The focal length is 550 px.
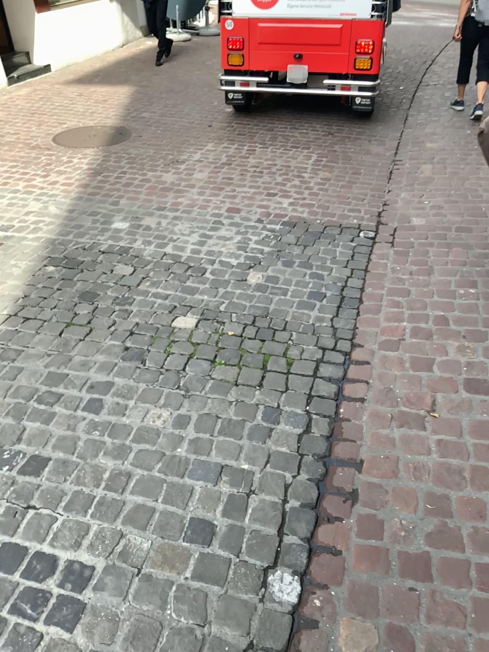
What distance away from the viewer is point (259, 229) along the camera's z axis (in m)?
3.51

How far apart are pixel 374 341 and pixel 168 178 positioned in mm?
2479

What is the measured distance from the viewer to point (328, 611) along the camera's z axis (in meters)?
1.46

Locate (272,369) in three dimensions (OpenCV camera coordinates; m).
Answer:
(0.12, 0.21, 2.32)

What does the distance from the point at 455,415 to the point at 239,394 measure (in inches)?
32.4

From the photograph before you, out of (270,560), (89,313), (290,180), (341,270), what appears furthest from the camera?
(290,180)

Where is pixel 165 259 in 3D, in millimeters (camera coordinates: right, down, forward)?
(-448, -341, 3139)

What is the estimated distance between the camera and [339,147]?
4.93 m

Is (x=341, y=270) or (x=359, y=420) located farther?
(x=341, y=270)

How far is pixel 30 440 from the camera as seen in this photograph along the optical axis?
6.37 ft

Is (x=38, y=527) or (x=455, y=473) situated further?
(x=455, y=473)

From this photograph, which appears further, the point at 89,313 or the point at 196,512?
the point at 89,313

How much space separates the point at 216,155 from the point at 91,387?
10.0 feet

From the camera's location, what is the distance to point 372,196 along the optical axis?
13.1 feet

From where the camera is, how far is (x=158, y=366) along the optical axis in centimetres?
232

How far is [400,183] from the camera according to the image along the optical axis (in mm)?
4211

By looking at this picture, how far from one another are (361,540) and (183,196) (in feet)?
9.57

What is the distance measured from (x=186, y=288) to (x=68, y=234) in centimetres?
103

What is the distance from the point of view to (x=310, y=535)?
1654mm

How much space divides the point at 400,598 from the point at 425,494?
374 millimetres

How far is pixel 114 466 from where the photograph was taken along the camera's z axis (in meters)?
1.86

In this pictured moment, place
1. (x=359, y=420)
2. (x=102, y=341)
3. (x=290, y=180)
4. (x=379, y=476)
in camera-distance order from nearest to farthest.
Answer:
(x=379, y=476), (x=359, y=420), (x=102, y=341), (x=290, y=180)

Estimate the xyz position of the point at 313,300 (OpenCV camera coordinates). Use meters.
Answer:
(0.36, -0.09, 2.79)
